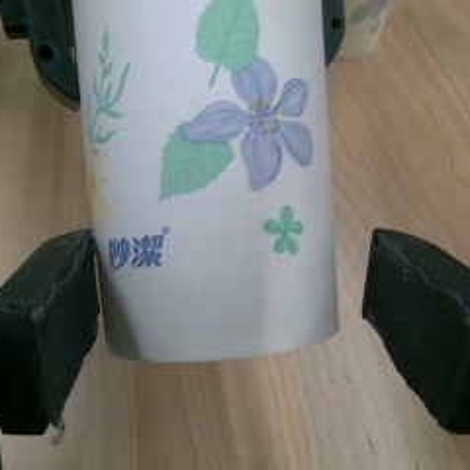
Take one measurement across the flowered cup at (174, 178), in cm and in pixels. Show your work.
Physical size ≈ 5.4 cm
Endpoints: (89, 183), (329, 170)
Size in pixels = √((329 - 89)² + (183 - 170)²) = 240 px
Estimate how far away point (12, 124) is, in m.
0.303
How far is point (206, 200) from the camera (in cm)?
8.8
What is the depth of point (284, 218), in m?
0.090
